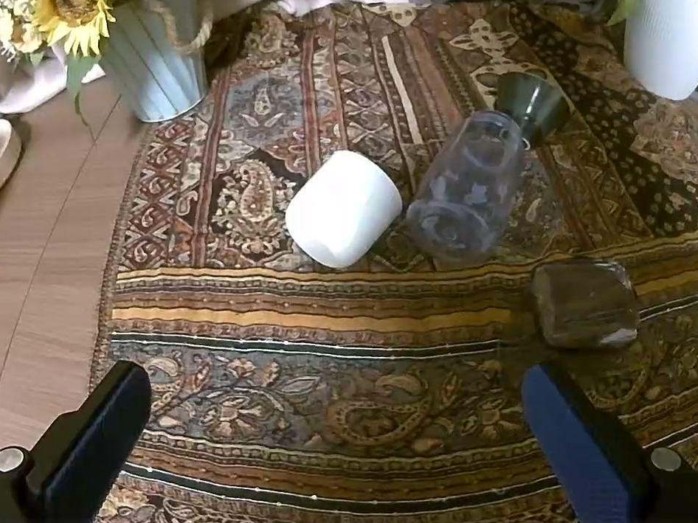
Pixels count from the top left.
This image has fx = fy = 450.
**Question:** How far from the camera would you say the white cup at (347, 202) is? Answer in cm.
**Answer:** 31.4 cm

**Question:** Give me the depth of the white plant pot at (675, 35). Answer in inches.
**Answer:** 14.4 in

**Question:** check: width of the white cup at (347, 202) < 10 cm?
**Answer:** Yep

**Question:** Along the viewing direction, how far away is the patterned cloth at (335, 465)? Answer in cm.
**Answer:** 25.9 cm

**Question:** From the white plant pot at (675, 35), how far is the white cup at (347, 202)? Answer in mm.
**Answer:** 424 mm

